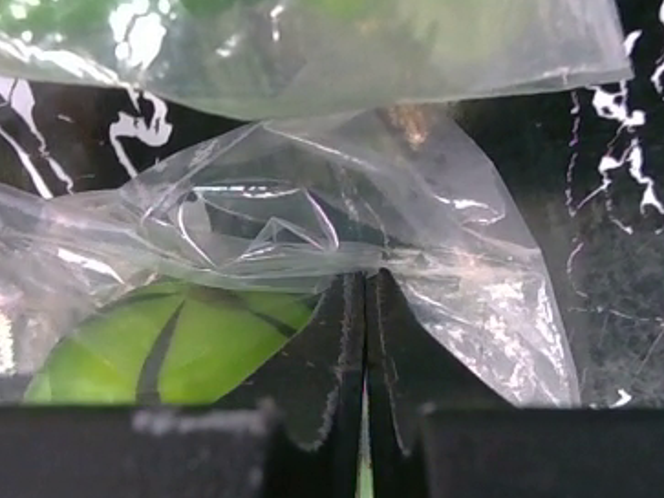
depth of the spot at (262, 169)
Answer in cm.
About 16.6 cm
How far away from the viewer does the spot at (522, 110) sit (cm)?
About 14.7 cm
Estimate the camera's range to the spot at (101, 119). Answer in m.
About 0.190 m
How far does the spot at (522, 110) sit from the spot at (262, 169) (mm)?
About 60 mm
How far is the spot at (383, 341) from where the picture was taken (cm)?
About 10.3 cm
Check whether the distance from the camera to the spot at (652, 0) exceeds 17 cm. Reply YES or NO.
NO
